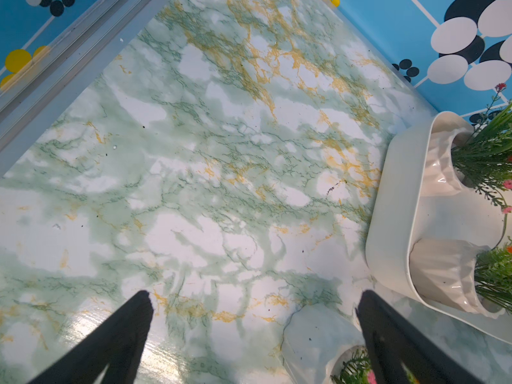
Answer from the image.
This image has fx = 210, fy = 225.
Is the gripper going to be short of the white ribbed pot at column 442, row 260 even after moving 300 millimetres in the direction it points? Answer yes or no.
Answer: No
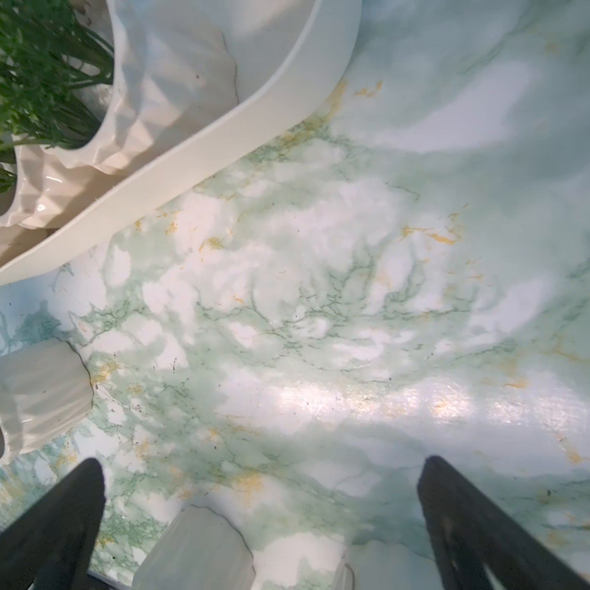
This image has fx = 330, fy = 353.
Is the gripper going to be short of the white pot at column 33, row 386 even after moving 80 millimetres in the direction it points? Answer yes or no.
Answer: Yes
